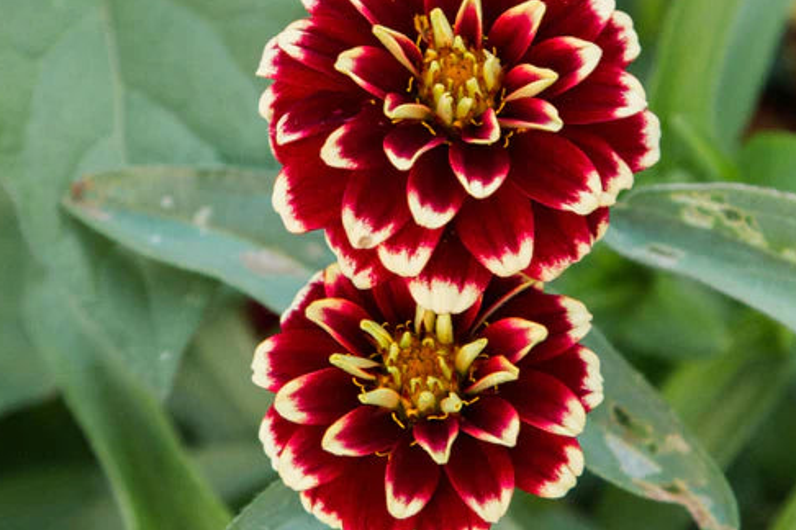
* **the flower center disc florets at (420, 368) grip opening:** 15 mm
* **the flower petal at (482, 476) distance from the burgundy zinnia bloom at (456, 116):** 40 mm
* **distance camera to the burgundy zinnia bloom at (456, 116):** 225 mm
